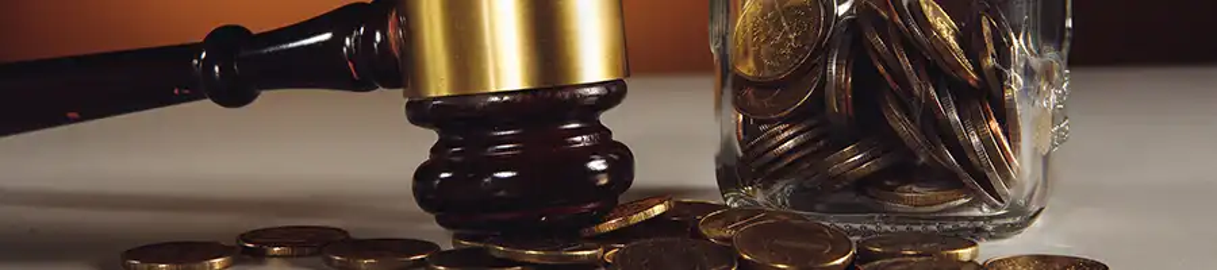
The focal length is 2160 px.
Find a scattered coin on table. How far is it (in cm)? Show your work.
Pixel: (916, 247)
Edges: (857, 246), (979, 247)
Size in pixels = sqrt((979 - 857)^2 + (247 - 246)^2) = 122 px
Actual size: about 2.1 cm
Depth = focal length * actual size / size in pixels = 2160 * 2.1 / 122 = 37.2 cm
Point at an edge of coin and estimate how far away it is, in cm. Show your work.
Pixel: (630, 218)
Edges: (579, 235), (671, 201)
Size in pixels = sqrt((671 - 579)^2 + (235 - 201)^2) = 98 px
Actual size: about 1.7 cm
Depth = focal length * actual size / size in pixels = 2160 * 1.7 / 98 = 37.5 cm
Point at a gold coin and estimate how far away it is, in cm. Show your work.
Pixel: (997, 66)
Edges: (983, 2), (1016, 149)
Size in pixels = sqrt((1016 - 983)^2 + (149 - 2)^2) = 151 px
Actual size: about 2.6 cm
Depth = focal length * actual size / size in pixels = 2160 * 2.6 / 151 = 37.2 cm
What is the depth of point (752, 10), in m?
0.394
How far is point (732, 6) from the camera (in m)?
0.404
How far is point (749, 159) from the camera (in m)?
0.399
